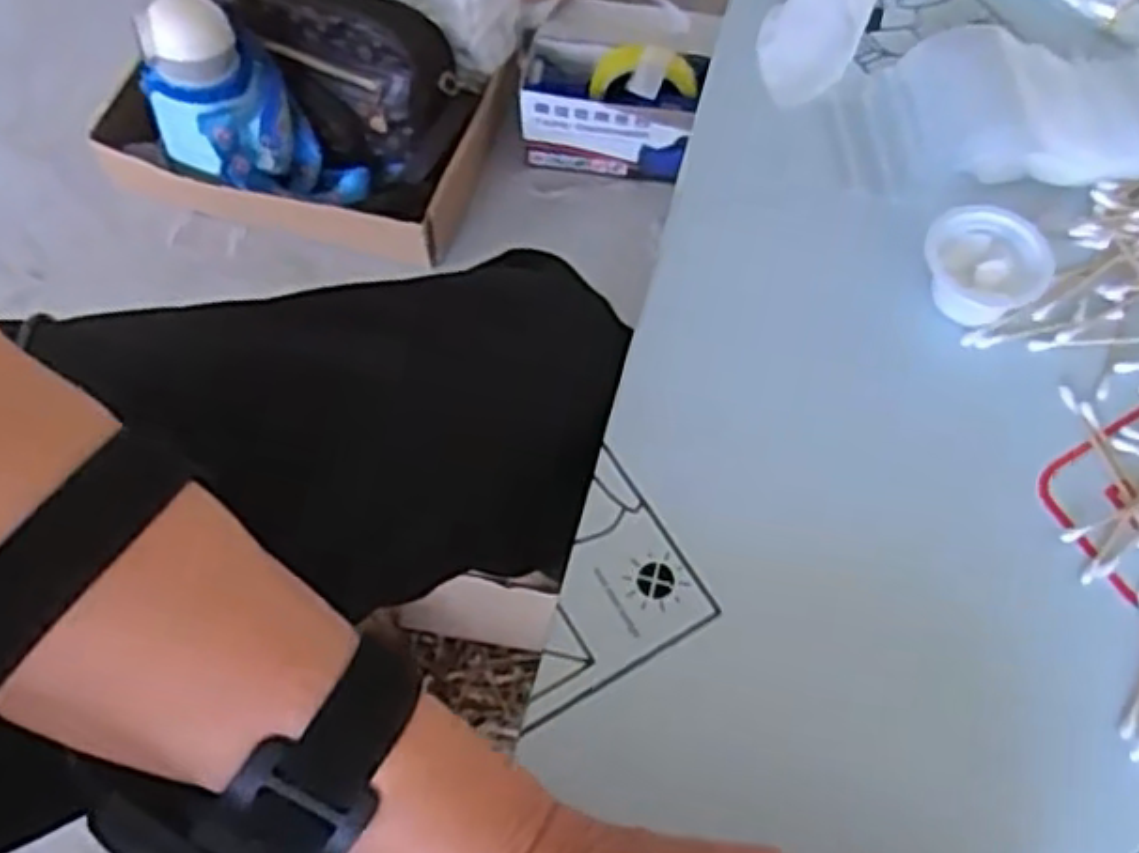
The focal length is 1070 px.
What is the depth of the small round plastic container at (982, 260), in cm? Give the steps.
Endpoints: (925, 262), (1055, 263)
Actual size ≈ 5.7 cm
Size in pixels = √((1055 - 925)² + (263 - 262)²) = 130 px
Depth = focal length × actual size / size in pixels = 1070 × 5.7 / 130 = 46.9 cm
